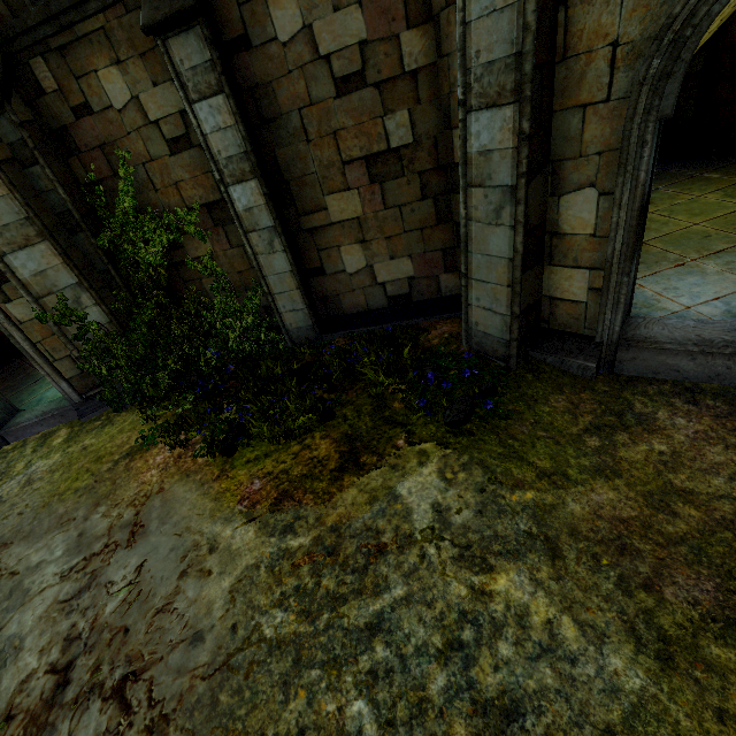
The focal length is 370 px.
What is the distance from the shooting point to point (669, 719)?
2.46 m

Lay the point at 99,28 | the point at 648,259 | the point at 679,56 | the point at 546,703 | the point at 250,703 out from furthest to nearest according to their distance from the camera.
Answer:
the point at 648,259 → the point at 99,28 → the point at 679,56 → the point at 250,703 → the point at 546,703

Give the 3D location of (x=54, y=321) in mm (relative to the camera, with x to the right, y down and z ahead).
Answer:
(-5575, -829, 6547)

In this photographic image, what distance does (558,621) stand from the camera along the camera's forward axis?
302 cm

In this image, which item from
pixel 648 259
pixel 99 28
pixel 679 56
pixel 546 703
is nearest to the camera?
pixel 546 703

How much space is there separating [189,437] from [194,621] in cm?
287

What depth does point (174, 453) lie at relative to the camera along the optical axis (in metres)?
5.85

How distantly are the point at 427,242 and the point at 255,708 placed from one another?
253 inches

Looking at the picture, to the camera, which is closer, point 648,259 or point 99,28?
point 99,28

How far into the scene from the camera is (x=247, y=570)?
3941 millimetres

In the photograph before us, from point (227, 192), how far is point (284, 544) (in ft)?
17.8

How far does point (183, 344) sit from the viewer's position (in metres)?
8.07

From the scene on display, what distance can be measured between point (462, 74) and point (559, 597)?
5.33 metres

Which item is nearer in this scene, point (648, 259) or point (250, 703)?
point (250, 703)

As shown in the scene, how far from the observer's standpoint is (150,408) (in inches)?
256

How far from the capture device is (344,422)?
5352 mm

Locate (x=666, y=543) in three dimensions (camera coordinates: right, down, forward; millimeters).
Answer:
(2678, 1574, 3303)

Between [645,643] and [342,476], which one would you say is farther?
[342,476]

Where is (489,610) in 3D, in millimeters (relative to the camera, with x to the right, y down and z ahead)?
(1036, 2067, 3143)

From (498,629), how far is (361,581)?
125 cm

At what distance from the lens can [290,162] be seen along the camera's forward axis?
20.2ft

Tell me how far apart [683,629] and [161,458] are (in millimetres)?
6477

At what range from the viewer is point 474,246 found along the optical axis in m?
4.99
